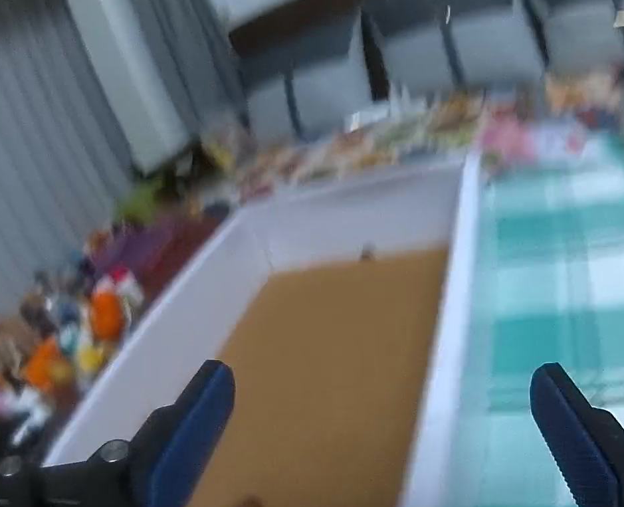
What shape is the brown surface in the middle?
Roughly rectangular
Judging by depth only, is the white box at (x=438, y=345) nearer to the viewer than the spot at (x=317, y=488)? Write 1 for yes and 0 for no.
1
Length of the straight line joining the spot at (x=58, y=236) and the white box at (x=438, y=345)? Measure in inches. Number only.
119.9
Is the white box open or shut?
Open at the top
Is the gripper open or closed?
Open
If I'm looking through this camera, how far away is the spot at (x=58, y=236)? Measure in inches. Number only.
101.0
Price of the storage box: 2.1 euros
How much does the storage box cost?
The storage box costs 2.1 euros.
